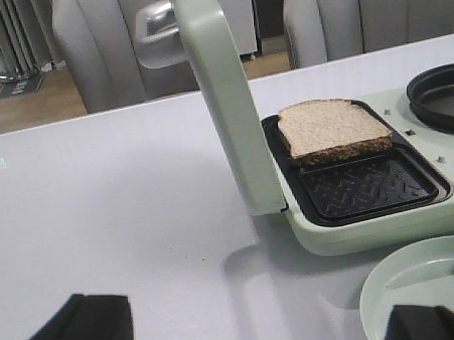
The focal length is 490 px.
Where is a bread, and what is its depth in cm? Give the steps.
Position in the image: (331, 130)
Edges: (282, 137), (379, 122)
Size in the image = √((379 - 282)² + (137 - 122)²) = 98 px
True size ≈ 10.6 cm
Depth = focal length × true size / size in the image = 490 × 10.6 / 98 = 53.0 cm
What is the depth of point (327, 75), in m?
0.874
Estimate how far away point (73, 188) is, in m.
0.665
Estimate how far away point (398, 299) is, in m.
0.415
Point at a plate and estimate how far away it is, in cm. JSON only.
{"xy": [432, 272], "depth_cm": 43.5}
